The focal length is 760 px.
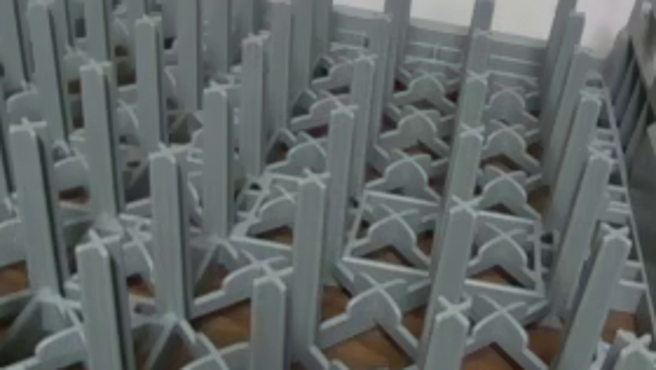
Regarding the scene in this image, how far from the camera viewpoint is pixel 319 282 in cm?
28.9

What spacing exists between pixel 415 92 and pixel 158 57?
179 millimetres

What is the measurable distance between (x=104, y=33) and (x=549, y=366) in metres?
0.32

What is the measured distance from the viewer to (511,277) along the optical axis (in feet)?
1.16

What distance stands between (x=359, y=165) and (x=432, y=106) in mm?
108

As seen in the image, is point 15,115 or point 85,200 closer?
point 85,200

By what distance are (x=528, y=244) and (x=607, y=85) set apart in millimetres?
207

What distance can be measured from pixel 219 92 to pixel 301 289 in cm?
8.8

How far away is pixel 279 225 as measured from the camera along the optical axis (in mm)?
375

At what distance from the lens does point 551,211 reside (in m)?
0.39

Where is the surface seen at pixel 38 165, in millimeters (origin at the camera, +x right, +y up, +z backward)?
(-104, 8, -286)

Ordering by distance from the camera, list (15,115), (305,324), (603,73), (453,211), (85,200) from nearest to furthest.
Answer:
(453,211) < (305,324) < (85,200) < (15,115) < (603,73)

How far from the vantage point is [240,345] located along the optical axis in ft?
0.96

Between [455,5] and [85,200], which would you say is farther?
[455,5]

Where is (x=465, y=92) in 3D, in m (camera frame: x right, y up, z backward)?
(0.085, 0.057, -0.461)

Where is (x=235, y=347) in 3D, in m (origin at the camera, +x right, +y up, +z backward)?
(-0.034, -0.060, -0.291)

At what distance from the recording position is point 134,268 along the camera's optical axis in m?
0.34

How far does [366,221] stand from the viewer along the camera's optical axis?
1.256 feet

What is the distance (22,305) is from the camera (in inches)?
12.53

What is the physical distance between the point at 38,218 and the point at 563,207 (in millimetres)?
247

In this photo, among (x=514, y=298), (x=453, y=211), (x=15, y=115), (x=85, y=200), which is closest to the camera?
(x=453, y=211)

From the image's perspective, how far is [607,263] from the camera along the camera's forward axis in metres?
0.26
